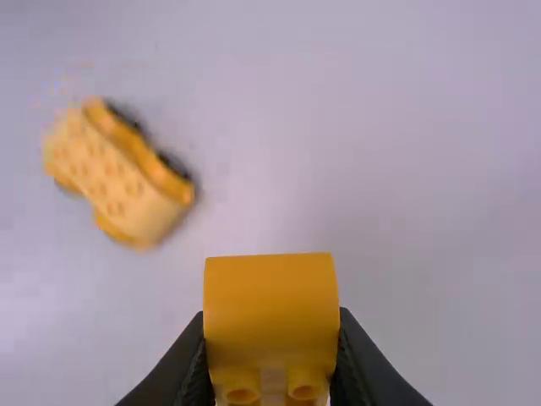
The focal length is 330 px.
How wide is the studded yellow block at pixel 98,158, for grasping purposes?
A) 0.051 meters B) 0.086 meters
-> A
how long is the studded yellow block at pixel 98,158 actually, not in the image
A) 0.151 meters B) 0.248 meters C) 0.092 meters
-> C
